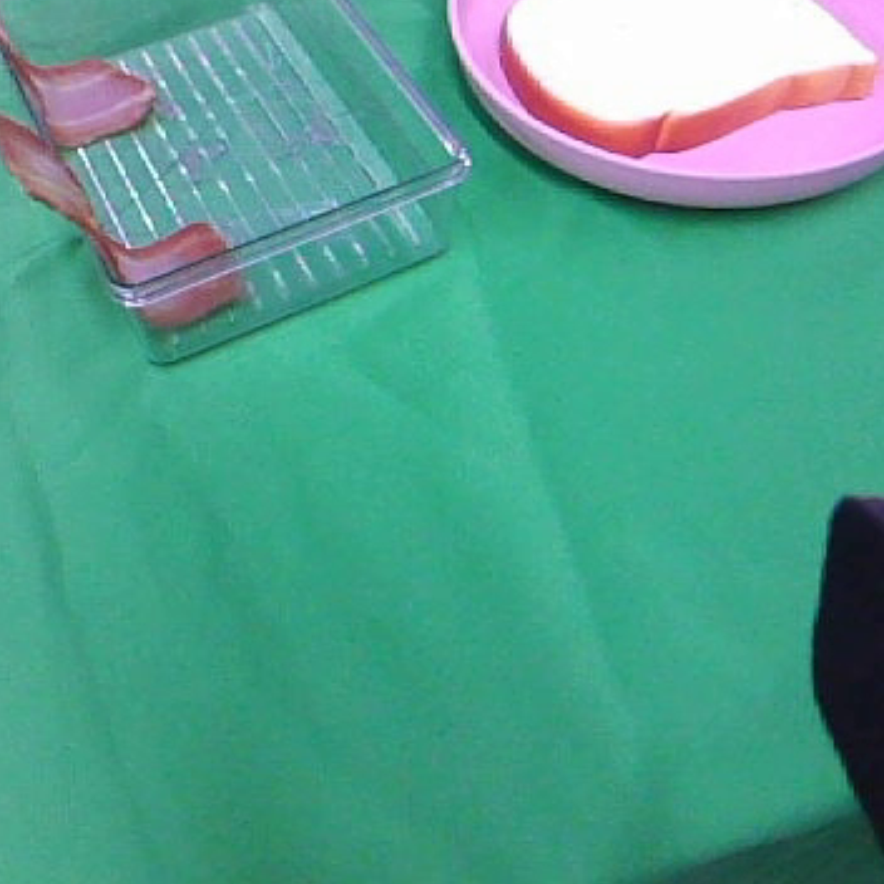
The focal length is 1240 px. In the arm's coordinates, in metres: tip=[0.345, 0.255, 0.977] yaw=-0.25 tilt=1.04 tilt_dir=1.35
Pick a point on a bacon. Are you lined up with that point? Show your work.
Bacon: at (86, 101)
Where the gripper would land if lowered vertically: below the image
Gap right in the image: about -0.130 m
Gap up in the image: about 0.332 m
Image right, in the arm's axes = (cos(yaw), sin(yaw)) = (cos(-0.25), sin(-0.25)) = (0.969, -0.247)
Image up, in the arm's axes = (-sin(yaw), cos(yaw)) = (0.247, 0.969)
Move = gap right * image right + gap up * image up = -0.130 * (0.969, -0.247) + 0.332 * (0.247, 0.969) = (-0.044, 0.354) m
Goal = tip + move = (0.345, 0.255) + (-0.044, 0.354) = (0.301, 0.609) m
Distance to move = sqrt((-0.044)^2 + 0.354^2) = 0.357 m
Lined up (within 0.02 m)? 0.357 >= 0.02, so no
